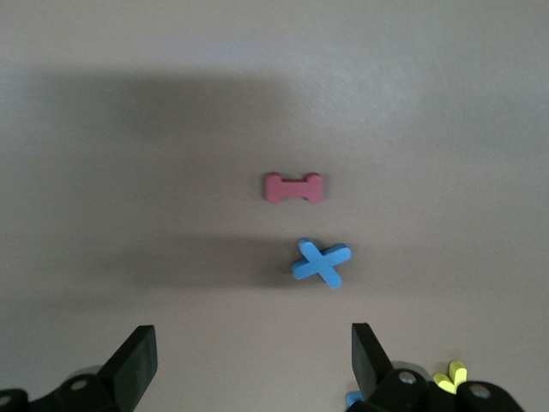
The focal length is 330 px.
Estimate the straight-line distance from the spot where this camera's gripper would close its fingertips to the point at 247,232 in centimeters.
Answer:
6.2

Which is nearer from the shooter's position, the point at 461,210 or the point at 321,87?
the point at 321,87

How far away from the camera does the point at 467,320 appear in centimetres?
23.2

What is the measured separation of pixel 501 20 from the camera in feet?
0.577

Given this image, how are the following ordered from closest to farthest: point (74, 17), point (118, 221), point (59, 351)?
1. point (74, 17)
2. point (118, 221)
3. point (59, 351)

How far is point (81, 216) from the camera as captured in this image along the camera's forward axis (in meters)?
0.198

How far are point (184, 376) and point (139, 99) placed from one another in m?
0.188

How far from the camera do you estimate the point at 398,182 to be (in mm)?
201

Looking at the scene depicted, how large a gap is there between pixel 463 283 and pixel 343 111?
143 mm

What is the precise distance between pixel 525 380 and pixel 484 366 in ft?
0.123

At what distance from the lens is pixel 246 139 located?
0.190m

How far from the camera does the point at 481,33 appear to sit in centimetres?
17.7

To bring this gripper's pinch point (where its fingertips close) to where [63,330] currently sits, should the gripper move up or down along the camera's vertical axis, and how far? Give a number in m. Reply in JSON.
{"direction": "down", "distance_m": 0.023}

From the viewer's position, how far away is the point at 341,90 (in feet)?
0.604

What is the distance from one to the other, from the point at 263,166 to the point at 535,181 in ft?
0.553

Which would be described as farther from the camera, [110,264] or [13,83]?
[110,264]

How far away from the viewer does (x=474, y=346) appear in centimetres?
23.8

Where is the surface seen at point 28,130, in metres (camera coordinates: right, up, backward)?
(-0.137, 0.043, -0.182)

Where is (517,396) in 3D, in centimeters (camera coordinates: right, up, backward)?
(18.6, -14.5, -25.4)

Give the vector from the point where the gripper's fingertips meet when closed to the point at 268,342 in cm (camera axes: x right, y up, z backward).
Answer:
(0.5, -3.4, -6.7)

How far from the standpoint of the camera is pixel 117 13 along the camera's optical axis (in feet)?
0.549

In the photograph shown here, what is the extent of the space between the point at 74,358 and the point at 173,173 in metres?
0.152

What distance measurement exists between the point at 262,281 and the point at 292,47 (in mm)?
141

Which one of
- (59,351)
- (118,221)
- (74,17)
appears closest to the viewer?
(74,17)

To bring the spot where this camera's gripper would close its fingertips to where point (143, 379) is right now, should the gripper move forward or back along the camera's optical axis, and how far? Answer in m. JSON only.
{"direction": "back", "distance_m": 0.030}

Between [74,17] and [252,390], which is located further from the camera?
[252,390]

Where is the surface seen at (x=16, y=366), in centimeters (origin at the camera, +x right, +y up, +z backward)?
(-18.0, -11.0, -22.8)
